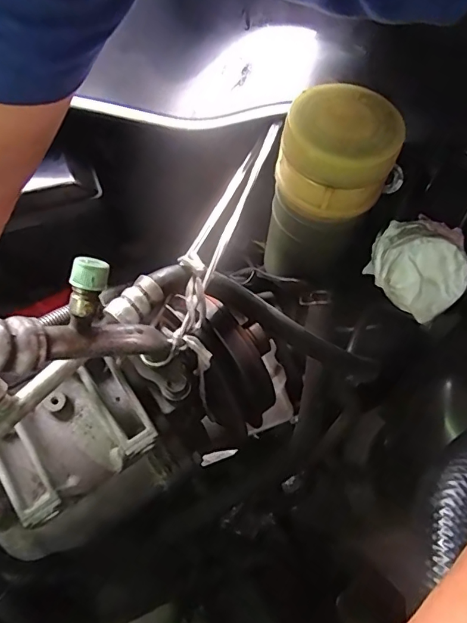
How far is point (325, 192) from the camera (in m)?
0.31
